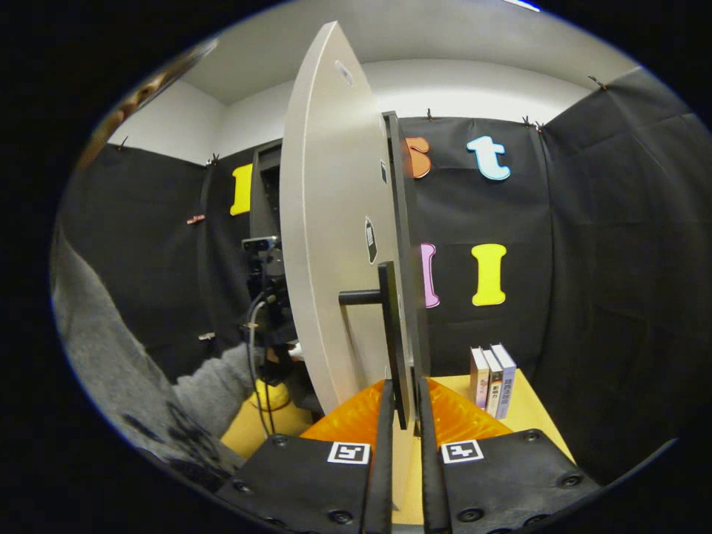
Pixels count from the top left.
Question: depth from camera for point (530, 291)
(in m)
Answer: 0.817

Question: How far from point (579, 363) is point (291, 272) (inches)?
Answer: 41.8

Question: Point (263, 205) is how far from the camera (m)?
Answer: 0.581

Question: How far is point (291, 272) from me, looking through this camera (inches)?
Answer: 4.3

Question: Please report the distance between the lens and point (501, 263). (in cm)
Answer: 85.5

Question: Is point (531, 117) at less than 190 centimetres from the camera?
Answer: yes

